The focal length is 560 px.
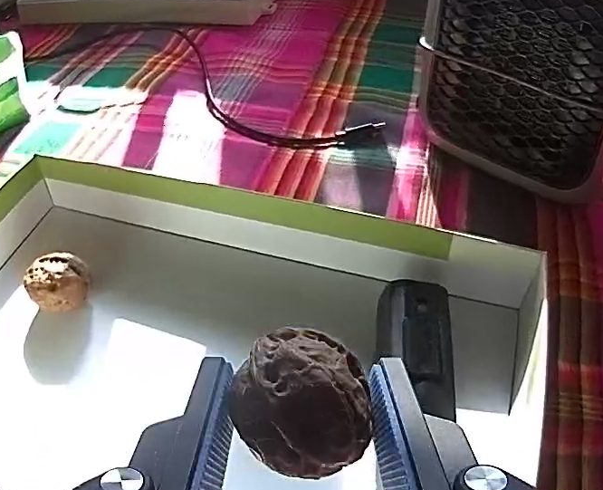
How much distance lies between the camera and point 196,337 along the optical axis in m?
0.217

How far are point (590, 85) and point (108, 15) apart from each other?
0.409m

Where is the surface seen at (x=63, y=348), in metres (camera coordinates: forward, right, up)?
(0.213, -0.098, -0.043)

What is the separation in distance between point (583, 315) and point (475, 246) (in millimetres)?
66

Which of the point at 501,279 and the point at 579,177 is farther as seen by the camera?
the point at 579,177

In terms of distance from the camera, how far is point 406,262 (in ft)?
0.732

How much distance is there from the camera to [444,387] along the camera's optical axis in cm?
17.7

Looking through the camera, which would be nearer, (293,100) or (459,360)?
(459,360)

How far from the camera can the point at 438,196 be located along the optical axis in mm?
275

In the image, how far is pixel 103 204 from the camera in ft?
0.850

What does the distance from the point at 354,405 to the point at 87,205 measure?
0.203 meters

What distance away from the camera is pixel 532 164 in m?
0.254

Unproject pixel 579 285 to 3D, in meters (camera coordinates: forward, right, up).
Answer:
(0.232, 0.127, -0.019)

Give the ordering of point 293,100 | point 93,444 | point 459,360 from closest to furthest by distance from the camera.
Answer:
point 93,444 → point 459,360 → point 293,100

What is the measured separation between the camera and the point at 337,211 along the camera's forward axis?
0.218m

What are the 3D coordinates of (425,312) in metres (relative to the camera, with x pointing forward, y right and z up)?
(0.199, 0.045, -0.025)

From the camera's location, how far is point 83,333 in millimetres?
218

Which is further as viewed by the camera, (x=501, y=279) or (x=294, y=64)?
(x=294, y=64)

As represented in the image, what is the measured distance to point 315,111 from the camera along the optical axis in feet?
1.093

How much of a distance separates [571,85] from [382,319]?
0.134 m

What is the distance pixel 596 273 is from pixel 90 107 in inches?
12.55

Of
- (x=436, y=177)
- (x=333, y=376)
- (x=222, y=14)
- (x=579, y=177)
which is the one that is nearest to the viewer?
(x=333, y=376)

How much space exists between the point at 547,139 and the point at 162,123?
0.218m
